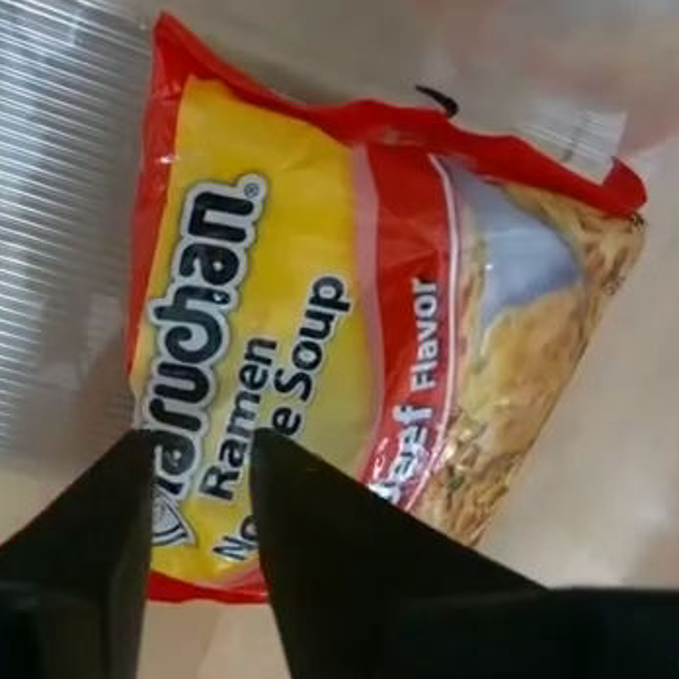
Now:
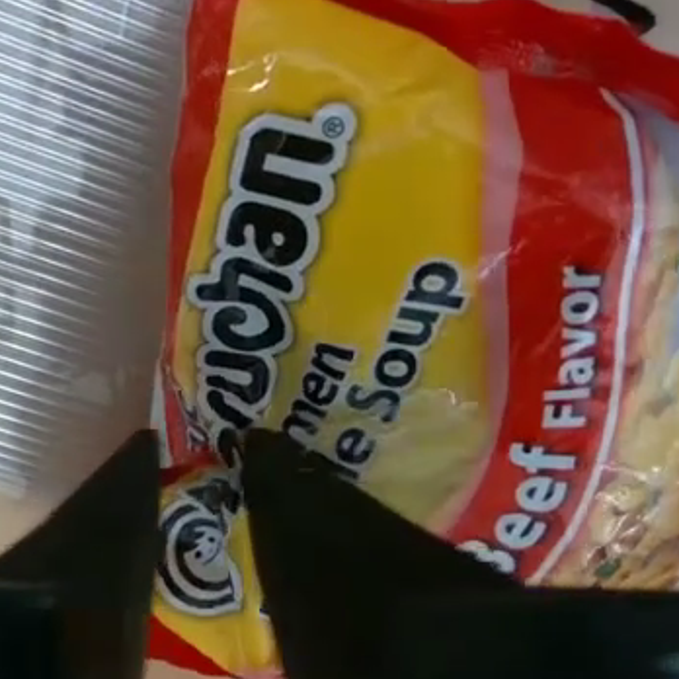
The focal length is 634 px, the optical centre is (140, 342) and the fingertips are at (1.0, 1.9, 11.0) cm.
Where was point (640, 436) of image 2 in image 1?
[469, 389]
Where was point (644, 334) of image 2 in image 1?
[465, 321]
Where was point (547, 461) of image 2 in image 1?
[415, 414]
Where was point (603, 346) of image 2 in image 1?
[442, 331]
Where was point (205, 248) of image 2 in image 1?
[162, 279]
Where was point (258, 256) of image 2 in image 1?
[203, 281]
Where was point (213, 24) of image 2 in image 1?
[162, 121]
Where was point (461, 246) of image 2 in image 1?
[344, 266]
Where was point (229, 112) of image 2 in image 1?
[176, 181]
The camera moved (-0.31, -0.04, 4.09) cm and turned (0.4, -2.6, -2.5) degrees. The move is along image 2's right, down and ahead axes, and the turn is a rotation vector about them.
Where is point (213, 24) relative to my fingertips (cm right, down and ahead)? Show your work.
Same point in image 1: (162, 121)
Lens distortion: small
With the camera's turn undone = (162, 121) rotated by (-0.4, 2.6, 2.5) degrees = (200, 127)
Disparity in y = 127 − 24 = 103 px
Pixels from centre = 127 − 342 = -215 px
Depth = (focal length × move down − pixels from centre × move ahead) ÷ disparity = (634 × (-0.04) − (-215) × 4.09) ÷ 103 = (-25.36 − (-879.35)) ÷ 103 = 853.99 ÷ 103 = 8.3 cm
Right of the camera = (x − centre x) × depth ÷ focal length = (213 − 140) × 8.3 ÷ 634 = 1.0 cm
Down from the camera = (y − centre y) × depth ÷ focal length = (24 − 342) × 8.3 ÷ 634 = -4.2 cm
Offset = (right, down, depth) − fingertips = (1.0, -4.2, 8.3) − (1.0, 1.9, 11.0) = (0.0, -6.1, -2.7) cm
If I closed now, would that point be between the fingertips? no
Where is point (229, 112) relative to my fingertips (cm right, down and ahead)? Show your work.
Same point in image 1: (176, 181)
Lens distortion: small
With the camera's turn undone = (176, 181) rotated by (-0.4, 2.6, 2.5) degrees = (212, 187)
Disparity in y = 187 − 112 = 75 px
Pixels from centre = 187 − 342 = -155 px
Depth = (focal length × move down − pixels from centre × move ahead) ÷ disparity = (634 × (-0.04) − (-155) × 4.09) ÷ 75 = (-25.36 − (-633.95)) ÷ 75 = 608.59 ÷ 75 = 8.1 cm
Right of the camera = (x − centre x) × depth ÷ focal length = (229 − 140) × 8.1 ÷ 634 = 1.1 cm
Down from the camera = (y − centre y) × depth ÷ focal length = (112 − 342) × 8.1 ÷ 634 = -2.9 cm
Offset = (right, down, depth) − fingertips = (1.1, -2.9, 8.1) − (1.0, 1.9, 11.0) = (0.1, -4.8, -2.9) cm
If I closed now, would that point be between the fingertips? no
